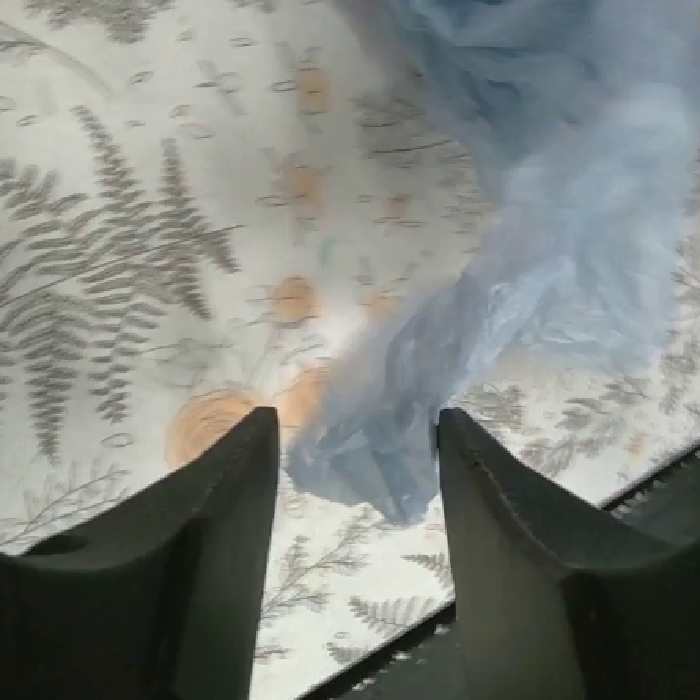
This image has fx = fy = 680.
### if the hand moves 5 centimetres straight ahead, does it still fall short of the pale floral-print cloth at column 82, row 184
Yep

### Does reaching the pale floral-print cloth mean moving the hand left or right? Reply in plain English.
To grasp the pale floral-print cloth, the jaws have to slide left.

